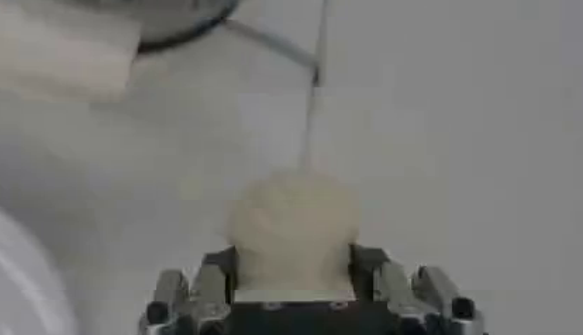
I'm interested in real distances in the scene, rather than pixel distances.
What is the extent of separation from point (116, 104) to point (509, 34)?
0.62 meters

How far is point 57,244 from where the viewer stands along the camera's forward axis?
0.39 meters

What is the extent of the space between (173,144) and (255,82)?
5.10 inches

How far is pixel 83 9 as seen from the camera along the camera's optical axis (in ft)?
0.79

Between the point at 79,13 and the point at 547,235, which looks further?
the point at 547,235

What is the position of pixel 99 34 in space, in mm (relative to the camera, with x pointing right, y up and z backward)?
(-105, 73, -243)

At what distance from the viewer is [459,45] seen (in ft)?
2.22

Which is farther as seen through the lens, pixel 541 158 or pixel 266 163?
pixel 541 158

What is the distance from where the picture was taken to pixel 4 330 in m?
0.35

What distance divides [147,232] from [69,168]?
9.3 centimetres

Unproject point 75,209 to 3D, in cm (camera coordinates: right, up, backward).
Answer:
(-19.4, -3.7, -40.3)

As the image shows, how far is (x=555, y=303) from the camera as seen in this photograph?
2.376ft

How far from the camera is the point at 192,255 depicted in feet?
1.51

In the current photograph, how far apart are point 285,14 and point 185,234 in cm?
30.4

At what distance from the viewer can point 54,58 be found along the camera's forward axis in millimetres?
233

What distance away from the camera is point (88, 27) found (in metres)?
0.24

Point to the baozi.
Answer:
[293, 223]

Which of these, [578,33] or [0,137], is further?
[578,33]
